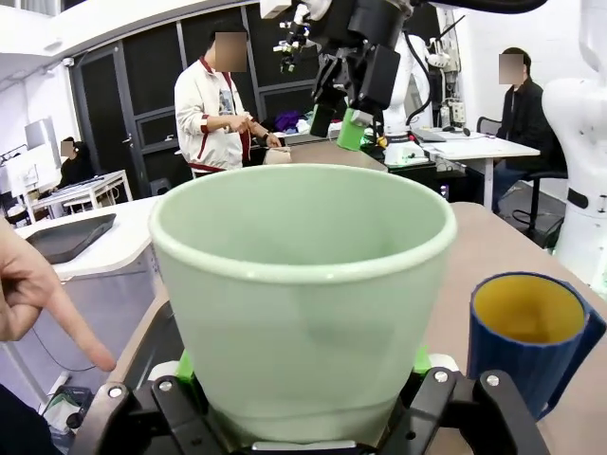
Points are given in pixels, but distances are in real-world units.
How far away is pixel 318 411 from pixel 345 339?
0.090ft

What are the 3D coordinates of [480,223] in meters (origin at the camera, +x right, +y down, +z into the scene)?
(0.319, -0.020, 0.559)

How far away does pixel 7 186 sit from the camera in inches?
135.08

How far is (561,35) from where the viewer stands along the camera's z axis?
2109 mm

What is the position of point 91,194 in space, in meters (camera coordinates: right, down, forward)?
(-2.232, -0.418, 3.147)

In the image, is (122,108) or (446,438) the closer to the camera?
(446,438)

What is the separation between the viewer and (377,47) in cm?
26.9

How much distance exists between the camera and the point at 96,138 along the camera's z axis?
14.376ft

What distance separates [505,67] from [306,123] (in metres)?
2.134

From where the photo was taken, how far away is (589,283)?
486 millimetres

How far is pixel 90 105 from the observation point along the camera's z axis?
13.778 ft

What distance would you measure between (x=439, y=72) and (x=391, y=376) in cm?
500.9

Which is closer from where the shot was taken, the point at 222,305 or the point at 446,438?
the point at 222,305

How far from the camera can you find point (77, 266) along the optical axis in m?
0.663

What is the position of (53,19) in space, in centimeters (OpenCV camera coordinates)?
(-373.3, -322.4, 339.9)

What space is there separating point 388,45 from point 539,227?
2.879 meters

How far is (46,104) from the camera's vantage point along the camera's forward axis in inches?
164.44

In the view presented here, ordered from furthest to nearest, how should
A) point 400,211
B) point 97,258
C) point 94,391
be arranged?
point 94,391
point 97,258
point 400,211

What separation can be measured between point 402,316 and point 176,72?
16.361 ft

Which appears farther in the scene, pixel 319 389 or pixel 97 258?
pixel 97 258

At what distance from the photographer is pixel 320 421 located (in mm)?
83

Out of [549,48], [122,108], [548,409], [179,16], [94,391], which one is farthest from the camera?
[122,108]

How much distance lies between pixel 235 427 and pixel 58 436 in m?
1.601
